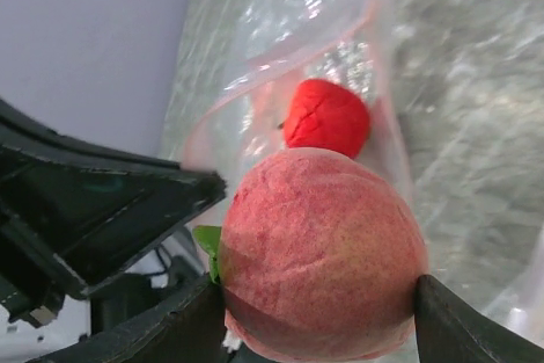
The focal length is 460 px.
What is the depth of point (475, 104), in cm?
32.2
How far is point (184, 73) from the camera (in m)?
0.691
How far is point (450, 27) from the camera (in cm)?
34.0
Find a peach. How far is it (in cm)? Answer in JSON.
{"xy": [322, 251], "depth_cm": 12.4}
